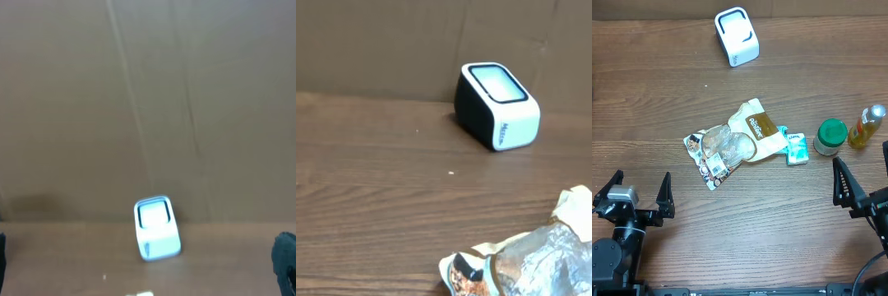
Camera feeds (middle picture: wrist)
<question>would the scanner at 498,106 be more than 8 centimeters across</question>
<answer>yes</answer>
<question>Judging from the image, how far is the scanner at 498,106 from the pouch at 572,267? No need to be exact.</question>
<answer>Around 26 centimeters, point to point.</answer>
